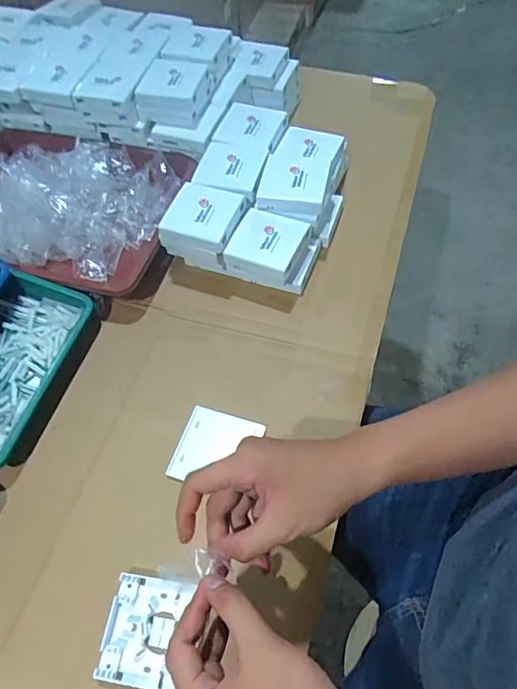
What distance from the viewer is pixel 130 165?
27.99 inches

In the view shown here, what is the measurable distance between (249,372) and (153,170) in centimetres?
34.4

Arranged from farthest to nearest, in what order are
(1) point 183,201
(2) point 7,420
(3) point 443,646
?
(1) point 183,201, (2) point 7,420, (3) point 443,646

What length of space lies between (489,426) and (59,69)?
2.361 feet

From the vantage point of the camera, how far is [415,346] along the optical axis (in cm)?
146.3

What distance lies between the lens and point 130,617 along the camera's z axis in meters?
0.435

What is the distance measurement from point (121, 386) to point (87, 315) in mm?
96

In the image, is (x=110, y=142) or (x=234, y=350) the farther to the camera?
(x=110, y=142)

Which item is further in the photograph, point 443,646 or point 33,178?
point 33,178

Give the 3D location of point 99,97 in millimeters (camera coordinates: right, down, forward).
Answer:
(-218, -337, 661)

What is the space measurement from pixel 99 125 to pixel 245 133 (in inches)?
8.72

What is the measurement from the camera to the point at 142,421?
0.584m

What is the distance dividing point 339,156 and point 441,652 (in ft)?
2.018

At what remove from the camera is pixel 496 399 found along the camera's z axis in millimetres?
383

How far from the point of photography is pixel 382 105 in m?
0.890

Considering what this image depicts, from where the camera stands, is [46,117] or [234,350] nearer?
[234,350]

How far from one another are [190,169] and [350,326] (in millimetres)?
328

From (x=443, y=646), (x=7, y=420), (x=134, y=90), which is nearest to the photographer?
(x=443, y=646)

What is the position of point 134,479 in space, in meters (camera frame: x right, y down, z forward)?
(-0.148, 0.160, 0.564)

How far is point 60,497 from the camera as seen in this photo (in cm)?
53.4

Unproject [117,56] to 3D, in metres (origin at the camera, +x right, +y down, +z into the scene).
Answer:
(-0.206, -0.419, 0.708)

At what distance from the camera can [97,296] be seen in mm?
619

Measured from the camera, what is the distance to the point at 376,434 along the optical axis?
0.379 m
